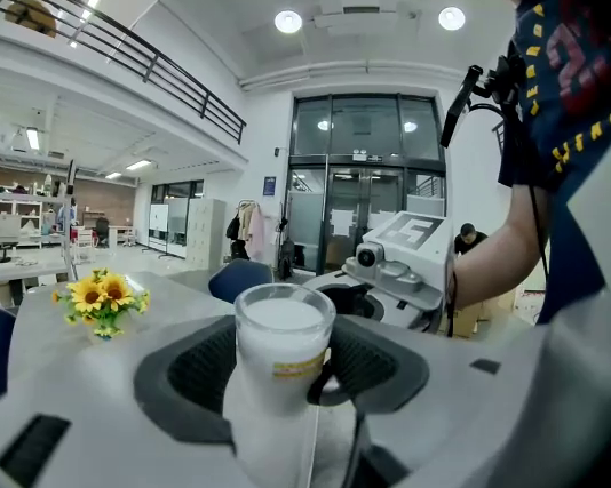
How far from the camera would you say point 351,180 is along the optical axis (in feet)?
11.73

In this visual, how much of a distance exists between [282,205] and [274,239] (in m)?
0.75

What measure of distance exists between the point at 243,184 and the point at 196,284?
2.53 metres

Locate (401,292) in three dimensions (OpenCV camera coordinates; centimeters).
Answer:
(7.5, 3.8, 12.7)

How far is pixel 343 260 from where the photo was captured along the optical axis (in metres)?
3.75

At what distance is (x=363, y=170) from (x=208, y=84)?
3854mm

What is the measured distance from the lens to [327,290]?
169 mm

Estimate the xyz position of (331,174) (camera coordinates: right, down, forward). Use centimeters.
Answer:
(59.3, -154.3, 366.6)

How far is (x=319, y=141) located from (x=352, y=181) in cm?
127.3

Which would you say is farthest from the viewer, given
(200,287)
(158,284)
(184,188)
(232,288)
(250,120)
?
(184,188)

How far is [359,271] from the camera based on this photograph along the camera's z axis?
166 millimetres

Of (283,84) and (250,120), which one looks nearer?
(283,84)

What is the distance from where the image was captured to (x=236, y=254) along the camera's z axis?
337.5cm

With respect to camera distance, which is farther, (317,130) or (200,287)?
(317,130)

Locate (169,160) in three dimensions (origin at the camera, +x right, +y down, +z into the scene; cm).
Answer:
(-352.3, -219.5, 341.2)

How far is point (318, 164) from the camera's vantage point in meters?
3.65

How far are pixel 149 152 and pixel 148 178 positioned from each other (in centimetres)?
282.3

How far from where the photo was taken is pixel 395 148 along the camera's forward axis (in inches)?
131.58

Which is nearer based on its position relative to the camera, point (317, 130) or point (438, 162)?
point (438, 162)

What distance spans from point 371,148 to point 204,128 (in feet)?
11.28

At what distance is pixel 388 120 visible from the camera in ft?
10.89

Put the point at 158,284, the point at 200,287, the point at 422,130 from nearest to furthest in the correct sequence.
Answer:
1. the point at 158,284
2. the point at 200,287
3. the point at 422,130

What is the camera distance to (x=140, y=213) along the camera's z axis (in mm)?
4819
